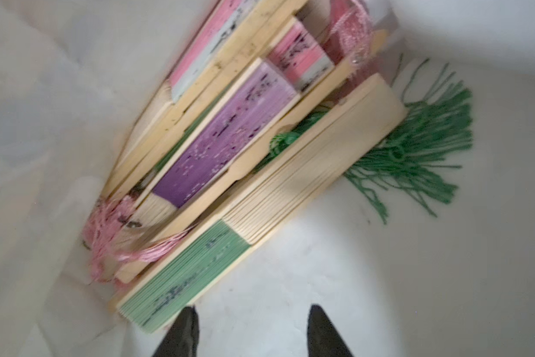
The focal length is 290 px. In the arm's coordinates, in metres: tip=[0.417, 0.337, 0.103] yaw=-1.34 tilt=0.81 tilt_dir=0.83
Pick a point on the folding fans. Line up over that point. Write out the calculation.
Folding fans: pixel (255, 137)
Spot straight below the gripper: (336, 278)
Gap right in the picture: about -0.028 m
Gap up in the picture: about 0.072 m
Picture right, in the arm's axes = (cos(yaw), sin(yaw)) = (cos(-1.34), sin(-1.34)) = (0.229, -0.973)
Picture up, in the arm's axes = (-sin(yaw), cos(yaw)) = (0.973, 0.229)
Move = gap right * picture right + gap up * picture up = -0.028 * (0.229, -0.973) + 0.072 * (0.973, 0.229) = (0.064, 0.044) m
New position = tip + move = (0.417, 0.337) + (0.064, 0.044) = (0.481, 0.381) m
Length of the move = sqrt(0.064^2 + 0.044^2) = 0.078 m
Already lined up (within 0.02 m)? 0.078 >= 0.02, so no
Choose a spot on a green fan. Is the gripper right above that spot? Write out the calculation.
Green fan: pixel (182, 278)
Spot straight below the gripper: (336, 278)
Gap right in the picture: about -0.105 m
Gap up in the picture: about -0.007 m
Picture right, in the arm's axes = (cos(yaw), sin(yaw)) = (cos(-1.34), sin(-1.34)) = (0.229, -0.973)
Picture up, in the arm's axes = (-sin(yaw), cos(yaw)) = (0.973, 0.229)
Move = gap right * picture right + gap up * picture up = -0.105 * (0.229, -0.973) + (-0.007) * (0.973, 0.229) = (-0.031, 0.101) m
New position = tip + move = (0.417, 0.337) + (-0.031, 0.101) = (0.386, 0.438) m
Length of the move = sqrt((-0.031)^2 + 0.101^2) = 0.106 m
Lined up (within 0.02 m)? 0.106 >= 0.02, so no
